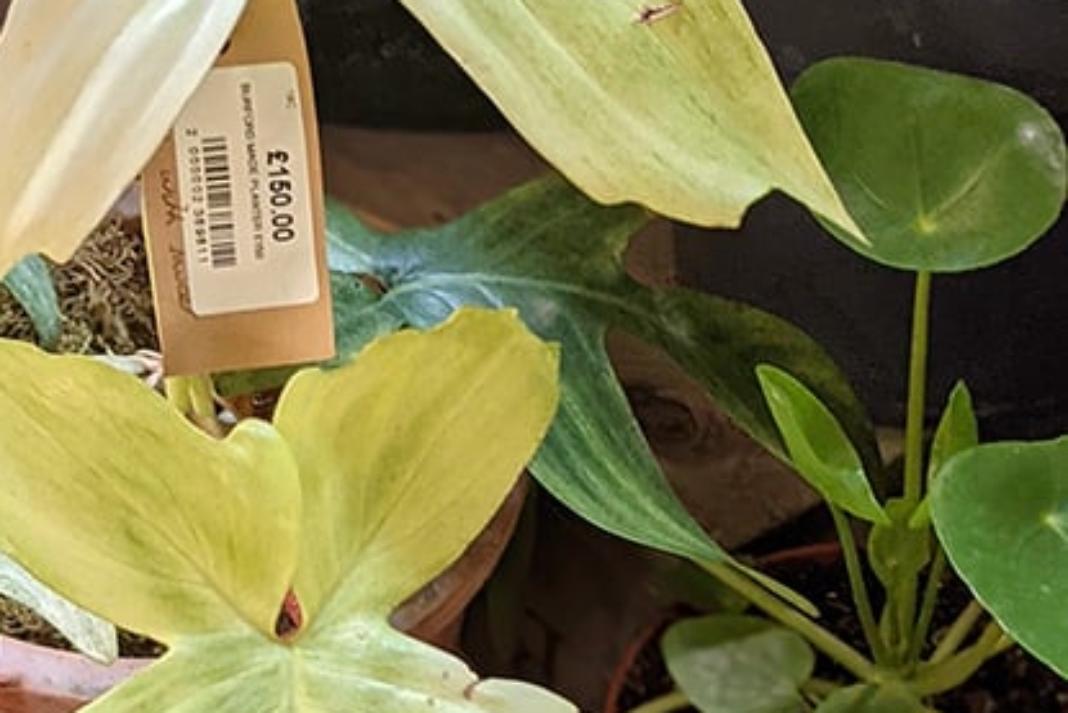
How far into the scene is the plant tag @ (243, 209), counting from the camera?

approximately 65 centimeters

